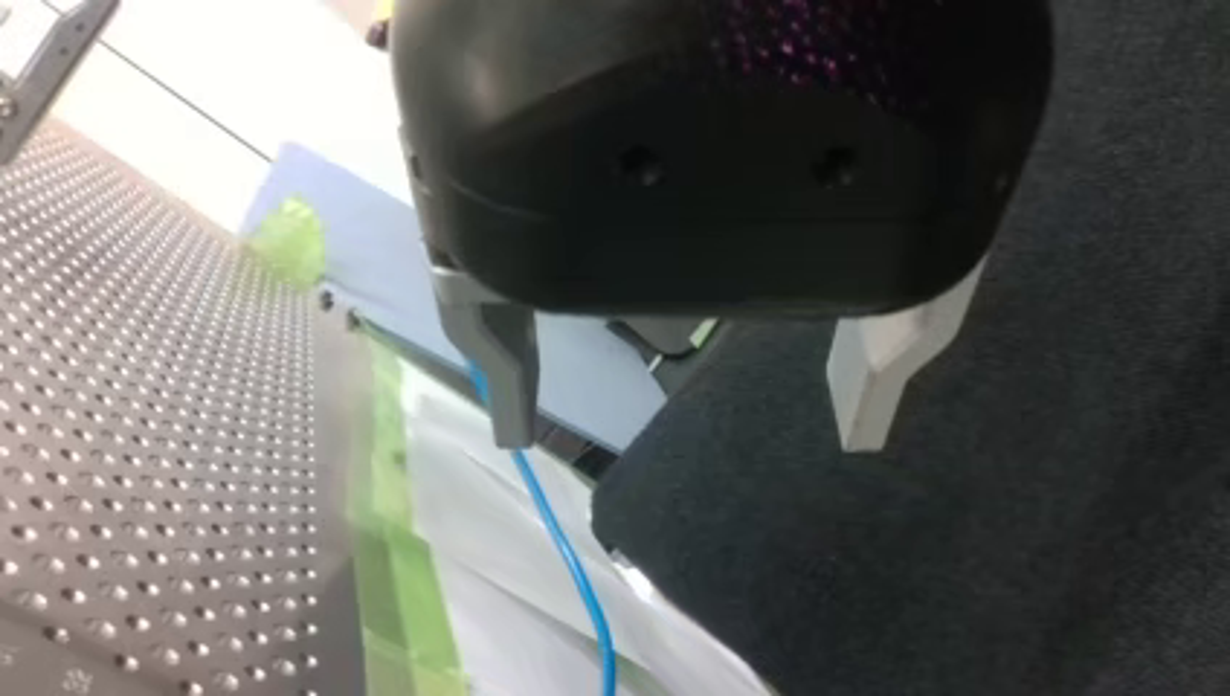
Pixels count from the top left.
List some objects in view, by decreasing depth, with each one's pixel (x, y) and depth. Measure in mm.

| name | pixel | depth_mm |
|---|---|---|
| green tape | [291, 239] | 856 |
| white plastic sheet | [520, 627] | 482 |
| green tape | [410, 642] | 379 |
| perforated metal panel | [172, 488] | 355 |

